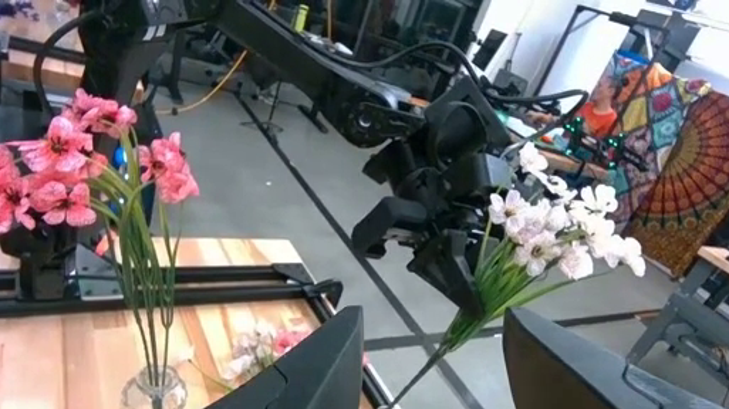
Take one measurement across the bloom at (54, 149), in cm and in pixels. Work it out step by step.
True span ≈ 4.1 cm
Endpoints: (27, 165), (84, 133)
Span in the image = √((84 − 27)² + (165 − 133)²) = 65 px
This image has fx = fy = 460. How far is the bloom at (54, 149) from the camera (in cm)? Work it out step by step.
Distance = focal length × true span ÷ span in the image = 460 × 4.1 ÷ 65 = 29.0 cm
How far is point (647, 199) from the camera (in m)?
4.85
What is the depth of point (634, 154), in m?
4.84
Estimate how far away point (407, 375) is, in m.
2.03
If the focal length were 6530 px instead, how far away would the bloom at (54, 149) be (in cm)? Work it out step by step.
Distance = focal length × true span ÷ span in the image = 6530 × 4.1 ÷ 65 = 411.9 cm
